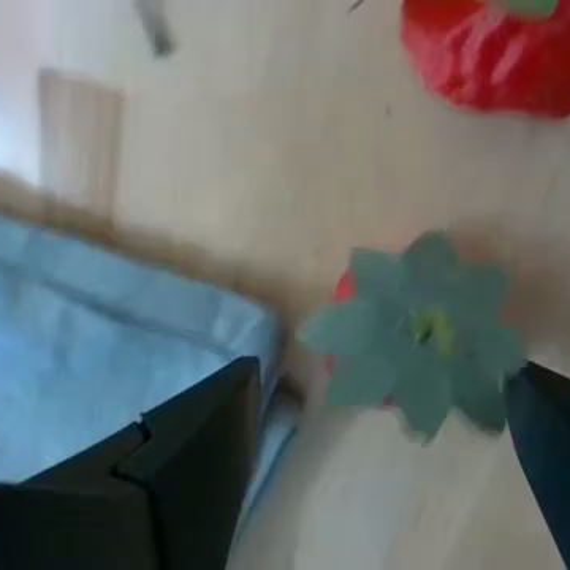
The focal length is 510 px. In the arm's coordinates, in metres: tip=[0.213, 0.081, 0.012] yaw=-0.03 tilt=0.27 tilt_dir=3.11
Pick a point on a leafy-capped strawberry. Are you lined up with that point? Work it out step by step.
Leafy-capped strawberry: at (420, 331)
Where the gripper would land: (384, 378)
Error right in the image ≈ 0.008 m
Error up in the image ≈ 0.015 m
Image right, in the arm's axes = (cos(yaw), sin(yaw)) = (cos(-0.03), sin(-0.03)) = (1.000, -0.030)
Image up, in the arm's axes = (-sin(yaw), cos(yaw)) = (0.030, 1.000)
Move = error right · image right + error up · image up = 0.008 · (1.000, -0.030) + 0.015 · (0.030, 1.000) = (0.008, 0.015) m
New position = tip + move = (0.213, 0.081) + (0.008, 0.015) = (0.221, 0.096) m
Distance to move = √(0.008² + 0.015²) = 0.017 m
Lined up (within 0.02 m)? 0.017 < 0.02, so yes
